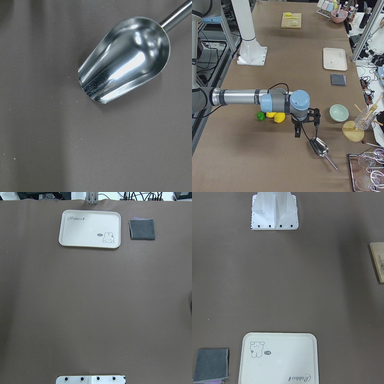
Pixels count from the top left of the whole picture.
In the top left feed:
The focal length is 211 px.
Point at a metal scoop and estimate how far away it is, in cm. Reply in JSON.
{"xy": [127, 59], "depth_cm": 33.0}
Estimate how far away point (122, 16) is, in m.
0.352
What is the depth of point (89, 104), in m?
0.352
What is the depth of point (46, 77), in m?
0.357
